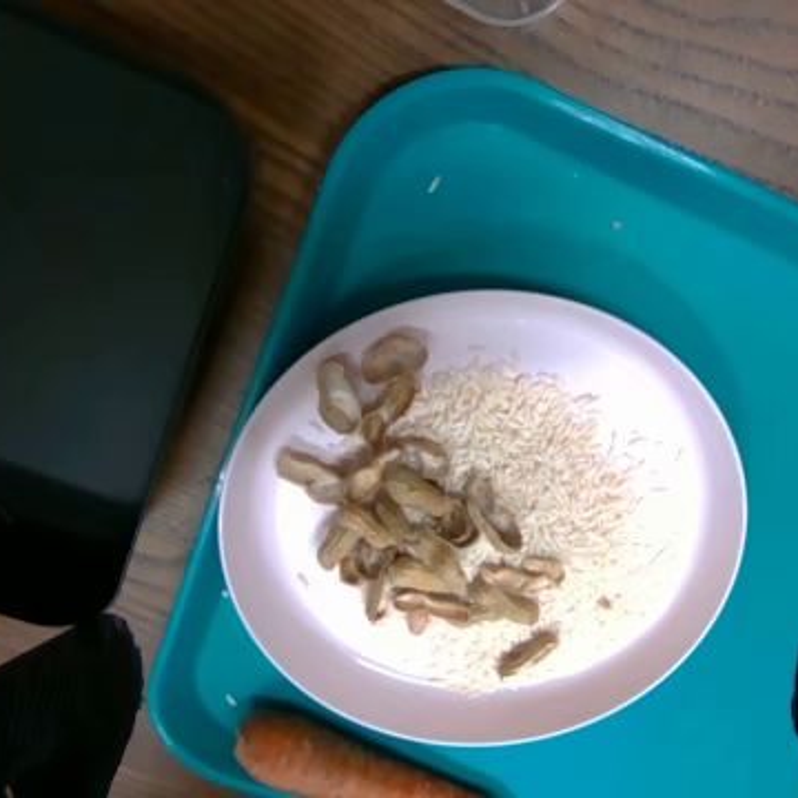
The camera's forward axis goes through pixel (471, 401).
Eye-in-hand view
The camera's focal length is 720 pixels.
What are the coordinates, in centimetres, of the carrot in a camera-centered frame with axes x right, y down, z forward?

[-6.9, 14.7, 29.3]

